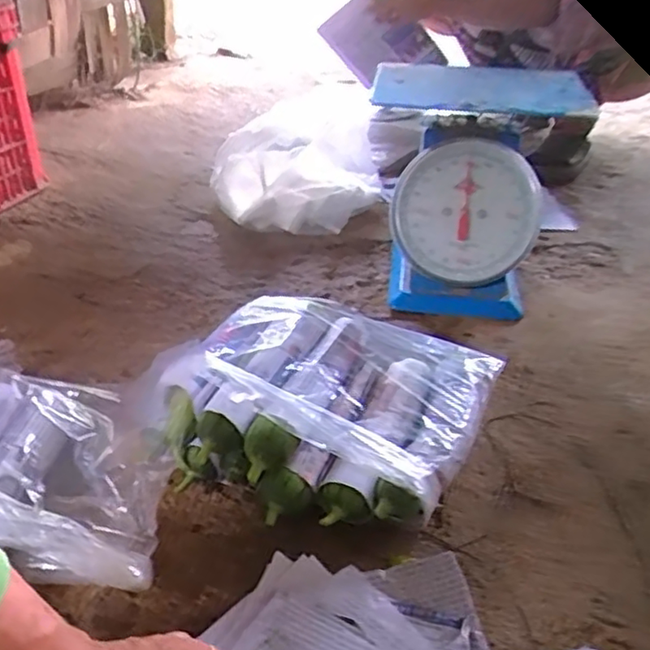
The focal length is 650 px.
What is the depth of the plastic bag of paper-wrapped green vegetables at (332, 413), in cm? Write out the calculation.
Edges: (160, 381), (496, 381)
Actual size ≈ 36.6 cm
Apparent size = 496 − 160 = 336 px
Distance = focal length × actual size / apparent size = 650 × 36.6 / 336 = 70.8 cm
